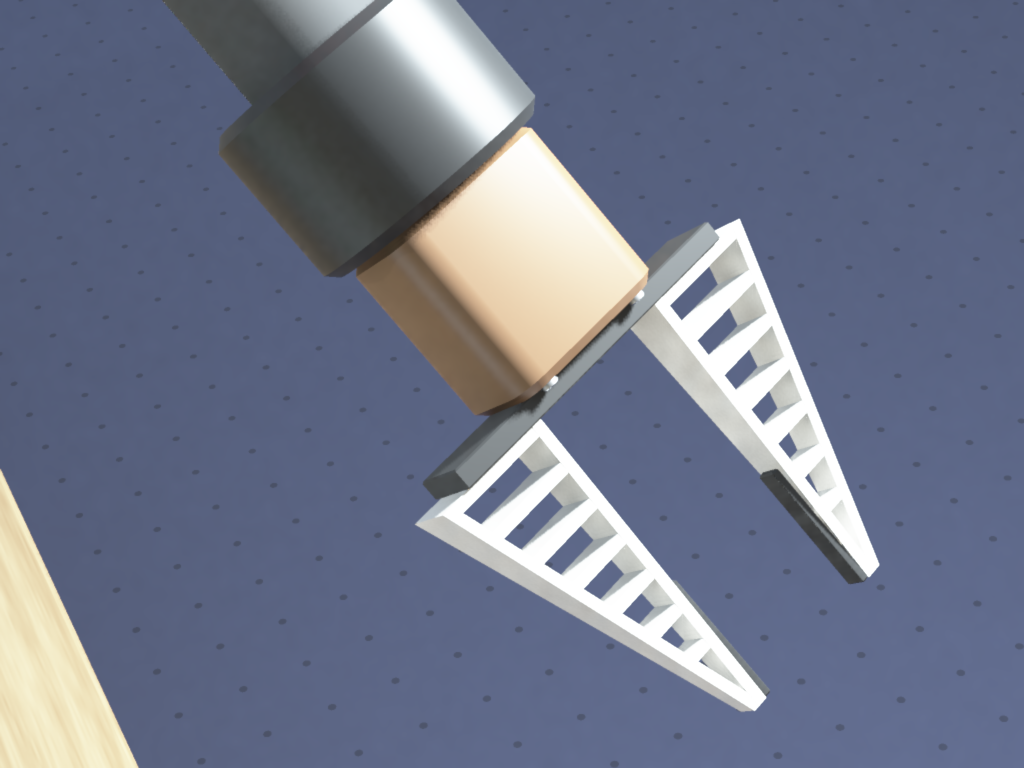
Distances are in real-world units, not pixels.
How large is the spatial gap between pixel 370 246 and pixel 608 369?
53.20 inches

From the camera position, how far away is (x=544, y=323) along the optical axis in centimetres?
51.2

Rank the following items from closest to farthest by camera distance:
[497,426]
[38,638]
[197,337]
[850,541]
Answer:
[497,426] < [850,541] < [38,638] < [197,337]

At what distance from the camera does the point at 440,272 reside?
0.50m

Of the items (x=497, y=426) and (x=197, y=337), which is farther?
(x=197, y=337)

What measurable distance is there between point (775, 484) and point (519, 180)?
4.23 inches

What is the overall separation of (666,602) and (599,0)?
1.90 meters

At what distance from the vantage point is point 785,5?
2.32m

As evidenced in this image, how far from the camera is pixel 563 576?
0.53 metres

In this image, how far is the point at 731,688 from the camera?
531 millimetres

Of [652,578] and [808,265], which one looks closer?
[652,578]

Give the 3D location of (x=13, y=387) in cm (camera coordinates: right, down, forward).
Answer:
(-45.1, 0.3, 190.4)

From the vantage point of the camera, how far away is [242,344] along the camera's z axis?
1923 mm

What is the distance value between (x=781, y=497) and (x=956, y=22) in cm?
179.9

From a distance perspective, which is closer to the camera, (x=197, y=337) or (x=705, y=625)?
(x=705, y=625)

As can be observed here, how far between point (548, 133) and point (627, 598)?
1.66 meters

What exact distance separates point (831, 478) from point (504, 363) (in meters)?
0.10

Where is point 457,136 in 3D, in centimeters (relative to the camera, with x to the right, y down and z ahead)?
(-1.3, -5.8, 49.3)

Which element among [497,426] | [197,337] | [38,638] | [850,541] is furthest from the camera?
[197,337]

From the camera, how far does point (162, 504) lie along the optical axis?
1759 millimetres

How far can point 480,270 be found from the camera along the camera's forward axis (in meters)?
0.51

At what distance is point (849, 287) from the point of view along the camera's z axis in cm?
190.7

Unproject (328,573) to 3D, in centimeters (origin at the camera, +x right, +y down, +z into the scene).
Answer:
(-14.6, 15.1, 167.6)
